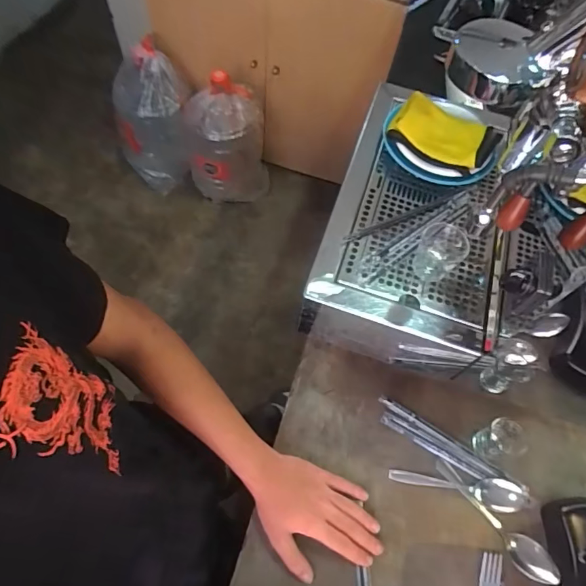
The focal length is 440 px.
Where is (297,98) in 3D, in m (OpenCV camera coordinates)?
(0.016, -0.702, 1.576)

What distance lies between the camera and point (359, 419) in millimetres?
593

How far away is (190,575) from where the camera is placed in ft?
1.430

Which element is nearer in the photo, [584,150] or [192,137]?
[584,150]

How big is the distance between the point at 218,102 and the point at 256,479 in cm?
131.9

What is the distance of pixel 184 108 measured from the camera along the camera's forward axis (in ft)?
5.140

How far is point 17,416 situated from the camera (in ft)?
0.785

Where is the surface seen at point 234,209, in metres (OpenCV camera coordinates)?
(-0.245, -0.350, 1.826)

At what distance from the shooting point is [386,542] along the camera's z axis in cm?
52.7

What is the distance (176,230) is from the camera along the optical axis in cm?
175.3

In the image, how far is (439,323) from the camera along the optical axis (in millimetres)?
504

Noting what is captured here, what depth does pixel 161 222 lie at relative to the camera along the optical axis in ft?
5.756

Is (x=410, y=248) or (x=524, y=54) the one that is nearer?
(x=524, y=54)

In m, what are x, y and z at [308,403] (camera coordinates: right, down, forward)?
(0.021, 0.152, 0.599)

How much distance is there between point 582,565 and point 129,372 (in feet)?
1.784

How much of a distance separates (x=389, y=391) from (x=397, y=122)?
1.196 ft

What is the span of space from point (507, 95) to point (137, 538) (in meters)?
0.507

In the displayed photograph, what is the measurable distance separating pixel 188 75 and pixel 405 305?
154.4cm

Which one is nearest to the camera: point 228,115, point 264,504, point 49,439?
point 49,439

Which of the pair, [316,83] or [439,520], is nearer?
[439,520]

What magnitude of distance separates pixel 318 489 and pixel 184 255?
1312 mm

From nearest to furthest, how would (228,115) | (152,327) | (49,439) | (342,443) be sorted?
(49,439) → (152,327) → (342,443) → (228,115)

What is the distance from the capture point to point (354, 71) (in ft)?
4.681
